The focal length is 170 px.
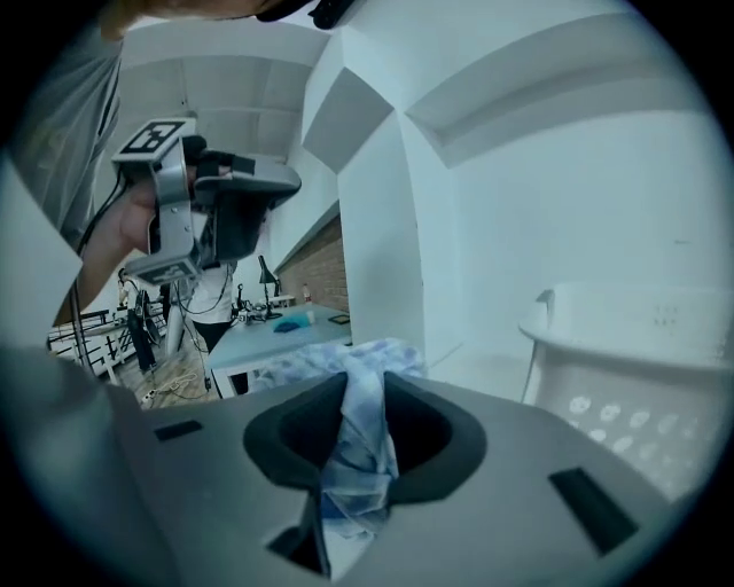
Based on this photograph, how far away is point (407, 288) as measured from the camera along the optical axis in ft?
1.357

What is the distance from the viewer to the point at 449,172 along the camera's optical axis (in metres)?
0.432

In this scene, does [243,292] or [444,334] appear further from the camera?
[243,292]

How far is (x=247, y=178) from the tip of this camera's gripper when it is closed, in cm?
18.7

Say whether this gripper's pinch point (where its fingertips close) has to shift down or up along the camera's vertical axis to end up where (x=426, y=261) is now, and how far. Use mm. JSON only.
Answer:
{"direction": "up", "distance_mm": 120}

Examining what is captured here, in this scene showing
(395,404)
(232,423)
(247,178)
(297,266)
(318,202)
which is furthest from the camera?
(297,266)

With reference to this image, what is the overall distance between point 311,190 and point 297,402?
1.430 m

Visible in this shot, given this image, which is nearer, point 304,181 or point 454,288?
point 454,288

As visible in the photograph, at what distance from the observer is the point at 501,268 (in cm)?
36.3

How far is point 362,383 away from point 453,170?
0.591m

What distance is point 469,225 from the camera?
41.8 centimetres

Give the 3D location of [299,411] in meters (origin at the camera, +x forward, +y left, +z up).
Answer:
(0.065, 0.028, -0.053)

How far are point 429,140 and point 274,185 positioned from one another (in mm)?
520

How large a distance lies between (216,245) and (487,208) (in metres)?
0.548

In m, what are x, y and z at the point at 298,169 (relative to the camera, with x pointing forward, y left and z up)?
(1.479, 0.664, 1.244)

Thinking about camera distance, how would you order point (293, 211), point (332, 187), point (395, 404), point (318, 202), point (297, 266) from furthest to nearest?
point (297, 266), point (293, 211), point (318, 202), point (332, 187), point (395, 404)

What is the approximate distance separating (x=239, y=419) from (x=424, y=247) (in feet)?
1.334

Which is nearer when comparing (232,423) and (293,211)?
(232,423)

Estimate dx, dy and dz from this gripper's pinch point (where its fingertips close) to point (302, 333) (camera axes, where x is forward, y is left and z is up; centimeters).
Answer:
(71.0, 30.0, -15.3)

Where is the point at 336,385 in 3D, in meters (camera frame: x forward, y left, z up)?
(0.092, 0.016, -0.055)

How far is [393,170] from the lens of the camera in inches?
15.49

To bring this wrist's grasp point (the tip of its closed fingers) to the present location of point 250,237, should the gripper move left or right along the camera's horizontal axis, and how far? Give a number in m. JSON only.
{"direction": "left", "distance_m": 0.119}

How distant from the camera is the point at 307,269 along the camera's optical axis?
74.04 inches

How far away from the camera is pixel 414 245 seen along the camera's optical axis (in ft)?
1.240

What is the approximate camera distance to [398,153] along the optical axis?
0.370 m

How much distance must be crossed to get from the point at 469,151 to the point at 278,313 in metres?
1.464

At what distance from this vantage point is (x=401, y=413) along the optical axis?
0.083 metres
